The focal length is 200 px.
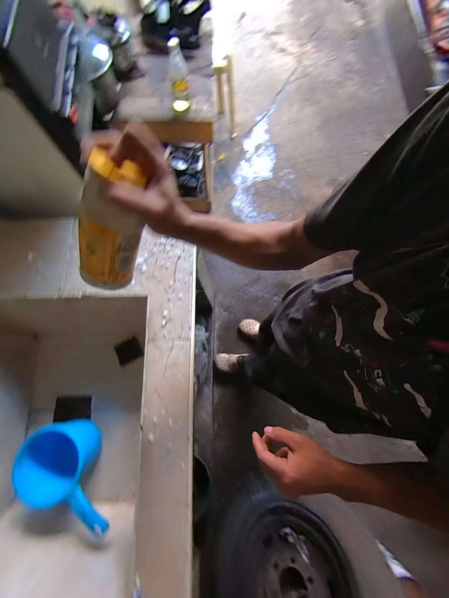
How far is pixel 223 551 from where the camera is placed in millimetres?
803

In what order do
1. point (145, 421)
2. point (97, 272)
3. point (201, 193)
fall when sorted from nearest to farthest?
1. point (97, 272)
2. point (145, 421)
3. point (201, 193)

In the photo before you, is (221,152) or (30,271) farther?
(221,152)

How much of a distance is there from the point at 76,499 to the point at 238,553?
80.1cm

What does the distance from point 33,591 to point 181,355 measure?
54.6cm

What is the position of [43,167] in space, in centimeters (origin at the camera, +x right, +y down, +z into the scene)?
(-39.2, -28.5, 43.3)

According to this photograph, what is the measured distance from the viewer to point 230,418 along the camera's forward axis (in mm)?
1162

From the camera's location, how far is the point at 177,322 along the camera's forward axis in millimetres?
441

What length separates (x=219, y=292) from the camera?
1.332 m

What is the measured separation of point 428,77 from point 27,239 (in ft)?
6.358

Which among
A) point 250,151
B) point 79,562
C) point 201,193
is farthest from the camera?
point 250,151

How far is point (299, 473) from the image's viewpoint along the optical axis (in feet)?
0.865

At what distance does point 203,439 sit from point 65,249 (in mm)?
1110

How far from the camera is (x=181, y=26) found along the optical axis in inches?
35.57

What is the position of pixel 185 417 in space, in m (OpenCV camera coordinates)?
(-0.080, 0.240, 0.402)

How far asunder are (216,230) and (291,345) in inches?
11.77

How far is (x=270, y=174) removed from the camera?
1.664 metres

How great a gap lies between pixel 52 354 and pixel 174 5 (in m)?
1.655

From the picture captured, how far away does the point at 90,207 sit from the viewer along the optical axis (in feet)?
0.666

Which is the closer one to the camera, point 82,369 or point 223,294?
point 82,369

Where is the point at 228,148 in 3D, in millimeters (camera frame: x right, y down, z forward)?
(34, -1294, 1711)

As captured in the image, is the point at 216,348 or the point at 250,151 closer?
the point at 216,348

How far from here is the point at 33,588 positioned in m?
0.403
